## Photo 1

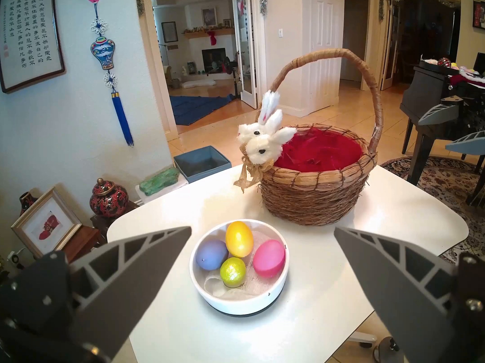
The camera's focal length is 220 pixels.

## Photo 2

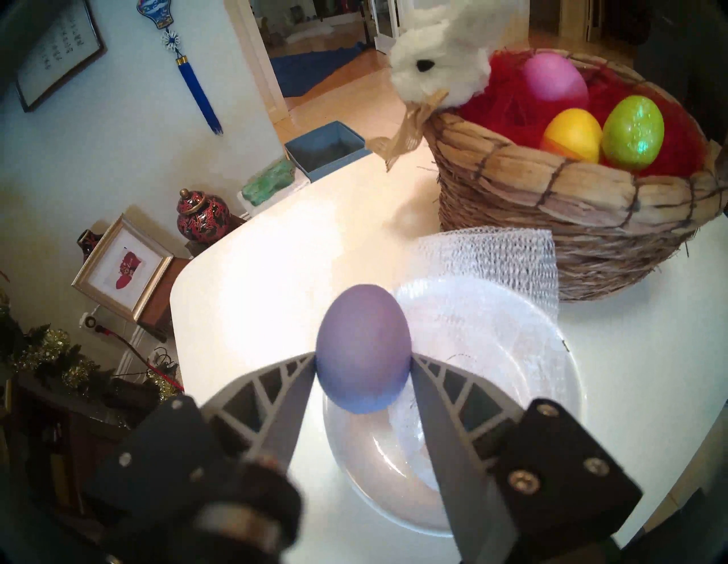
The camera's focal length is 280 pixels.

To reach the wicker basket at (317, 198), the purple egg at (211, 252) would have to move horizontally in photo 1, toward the right.
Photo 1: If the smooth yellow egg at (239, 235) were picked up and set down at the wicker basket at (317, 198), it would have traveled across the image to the right.
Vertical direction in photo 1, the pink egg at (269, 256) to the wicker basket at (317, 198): up.
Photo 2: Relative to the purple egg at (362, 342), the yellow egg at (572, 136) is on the right in the image.
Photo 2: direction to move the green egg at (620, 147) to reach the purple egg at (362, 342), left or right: left
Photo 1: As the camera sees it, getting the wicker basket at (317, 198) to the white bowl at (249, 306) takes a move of 10.4 centimetres to the left, 11.5 centimetres down and 10.3 centimetres back.
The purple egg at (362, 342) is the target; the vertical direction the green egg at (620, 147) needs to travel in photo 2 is down.
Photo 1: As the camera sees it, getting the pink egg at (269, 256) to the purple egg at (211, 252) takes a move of 7.9 centimetres to the left, 0.4 centimetres up and 0.4 centimetres forward.
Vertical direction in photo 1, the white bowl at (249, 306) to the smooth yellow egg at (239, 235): up.
